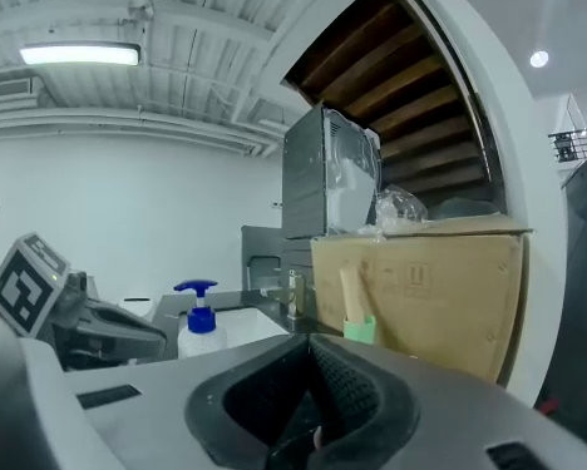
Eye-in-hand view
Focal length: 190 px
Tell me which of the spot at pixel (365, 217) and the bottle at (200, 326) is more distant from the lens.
spot at pixel (365, 217)

